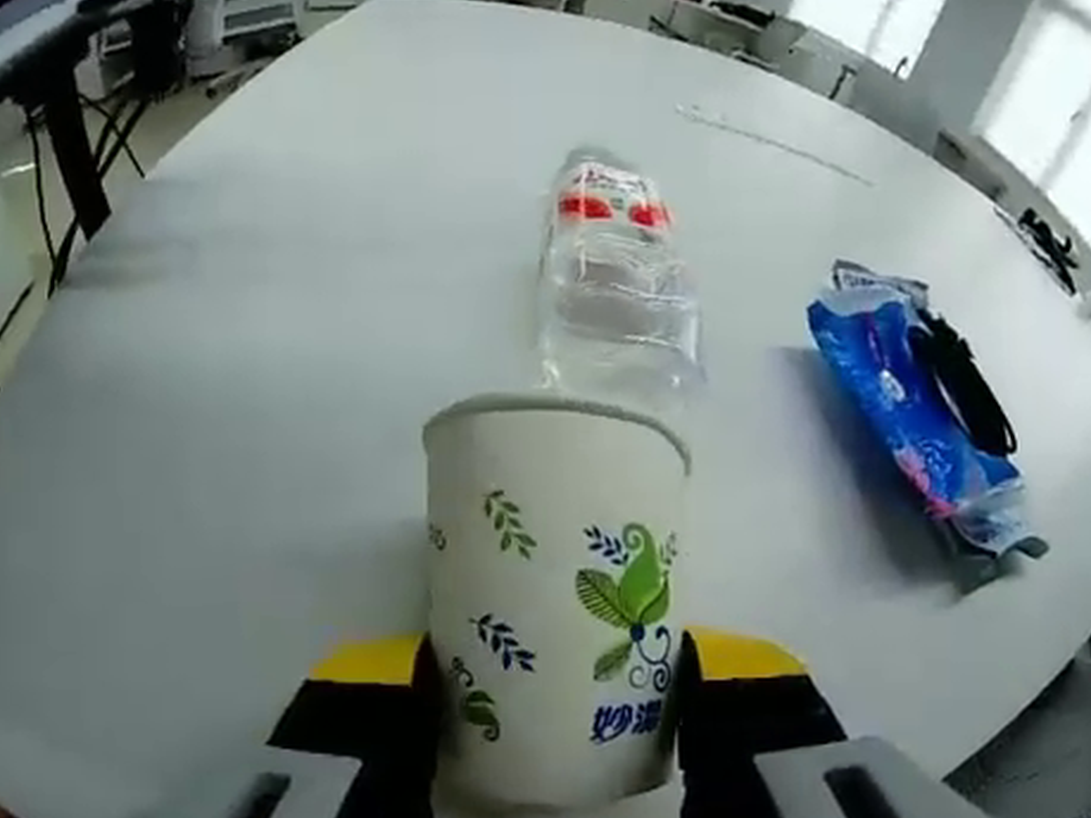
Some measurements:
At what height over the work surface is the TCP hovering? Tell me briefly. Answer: The drop is 23 mm.
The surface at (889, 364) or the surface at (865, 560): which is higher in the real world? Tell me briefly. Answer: It's the surface at (889, 364).
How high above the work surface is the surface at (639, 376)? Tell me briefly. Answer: Its height is 30 mm.
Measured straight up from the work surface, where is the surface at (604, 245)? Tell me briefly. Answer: It's 51 mm up.
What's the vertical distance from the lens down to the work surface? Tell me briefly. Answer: It's 151 mm up.
